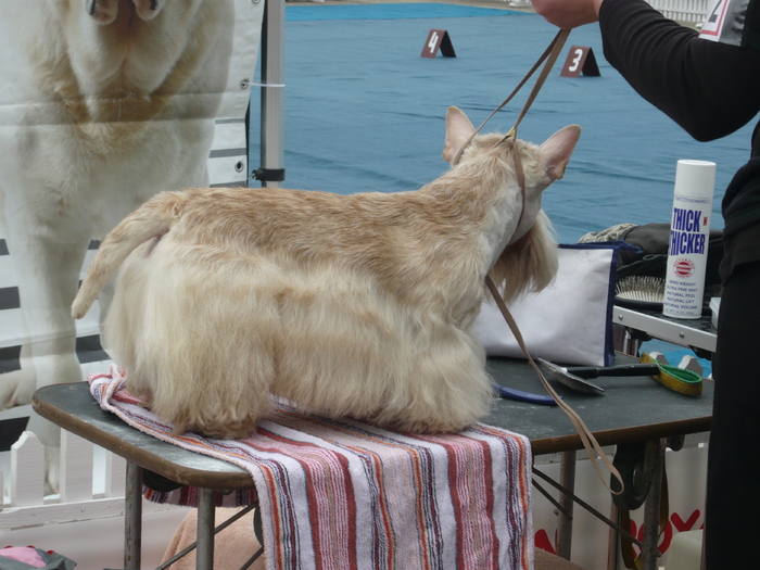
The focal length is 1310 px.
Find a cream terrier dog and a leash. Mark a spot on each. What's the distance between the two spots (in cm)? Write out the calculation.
Cream terrier dog: pixel (328, 290), depth ~ 158.2 cm
Leash: pixel (492, 287), depth ~ 173.2 cm
Gap in the image plane ~ 21.1 cm
Depth gap = 173.2 - 158.2 = 15.0 cm
Straight-line distance = sqrt(gap in the image plane**2 + depth gap**2) = sqrt(21.1**2 + 15.0**2) = 25.9 cm
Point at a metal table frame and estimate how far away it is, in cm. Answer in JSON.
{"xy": [532, 421], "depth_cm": 175.5}
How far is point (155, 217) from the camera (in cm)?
159.2
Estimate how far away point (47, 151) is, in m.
2.260
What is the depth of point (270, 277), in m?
1.561
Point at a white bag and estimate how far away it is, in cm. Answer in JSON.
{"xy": [561, 312], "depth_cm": 203.0}
